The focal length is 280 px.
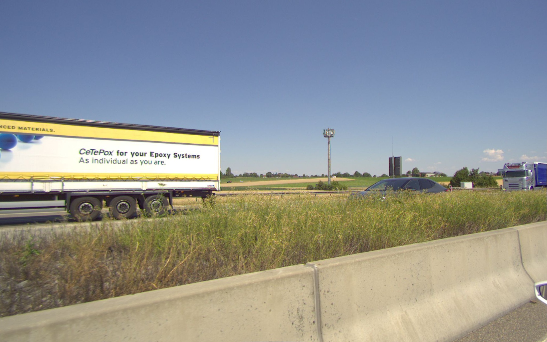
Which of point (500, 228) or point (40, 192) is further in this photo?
point (40, 192)

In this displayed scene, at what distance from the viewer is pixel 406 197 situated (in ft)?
16.0

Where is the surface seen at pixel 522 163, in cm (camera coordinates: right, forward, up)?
(3004, 3413, 111)

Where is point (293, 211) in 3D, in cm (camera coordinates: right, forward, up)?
(25, 385, -50)

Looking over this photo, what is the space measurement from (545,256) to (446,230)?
190 centimetres

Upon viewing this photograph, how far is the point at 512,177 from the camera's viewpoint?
34712 millimetres

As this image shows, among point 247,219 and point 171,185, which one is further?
point 171,185

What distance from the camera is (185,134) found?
13.3m

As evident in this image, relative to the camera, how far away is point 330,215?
12.6 ft

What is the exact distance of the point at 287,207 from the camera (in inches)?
142

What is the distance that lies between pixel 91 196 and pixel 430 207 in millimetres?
12344

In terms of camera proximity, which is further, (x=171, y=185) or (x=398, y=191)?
(x=171, y=185)

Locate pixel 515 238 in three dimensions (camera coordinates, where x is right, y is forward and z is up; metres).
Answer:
(3.28, 3.84, -0.86)

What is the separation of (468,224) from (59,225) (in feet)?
37.6

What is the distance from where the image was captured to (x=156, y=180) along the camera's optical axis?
10.8 feet

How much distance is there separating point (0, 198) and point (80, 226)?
3899 mm

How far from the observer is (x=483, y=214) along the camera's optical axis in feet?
14.9

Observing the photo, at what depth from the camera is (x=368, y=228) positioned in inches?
137

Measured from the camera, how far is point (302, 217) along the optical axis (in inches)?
139

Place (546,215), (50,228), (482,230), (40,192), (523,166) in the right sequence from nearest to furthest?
(482,230) < (546,215) < (50,228) < (40,192) < (523,166)

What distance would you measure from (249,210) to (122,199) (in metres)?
11.7

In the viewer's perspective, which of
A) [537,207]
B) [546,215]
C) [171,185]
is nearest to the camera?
[546,215]

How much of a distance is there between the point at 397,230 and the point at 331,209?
134cm
